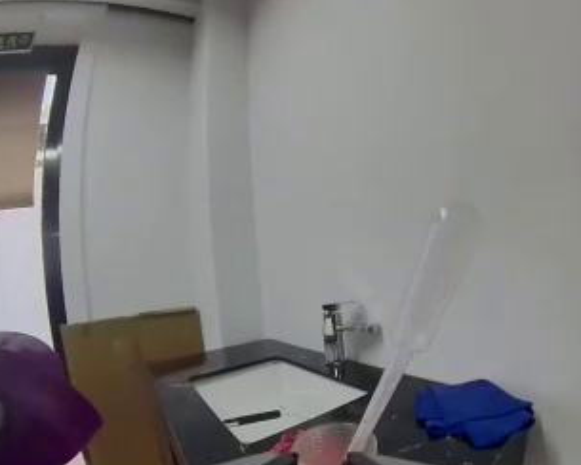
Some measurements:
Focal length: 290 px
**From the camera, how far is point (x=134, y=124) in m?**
1.36 metres.

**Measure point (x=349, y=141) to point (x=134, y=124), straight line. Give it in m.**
1.13 metres.

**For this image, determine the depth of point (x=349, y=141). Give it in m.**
0.77 metres.

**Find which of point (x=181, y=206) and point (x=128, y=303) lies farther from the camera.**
Point (x=181, y=206).

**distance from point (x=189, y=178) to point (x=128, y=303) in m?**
0.65 metres.

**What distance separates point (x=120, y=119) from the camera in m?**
1.33 metres.

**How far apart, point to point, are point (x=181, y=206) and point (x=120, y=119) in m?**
0.53 metres.

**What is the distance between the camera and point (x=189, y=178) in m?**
1.38 metres.

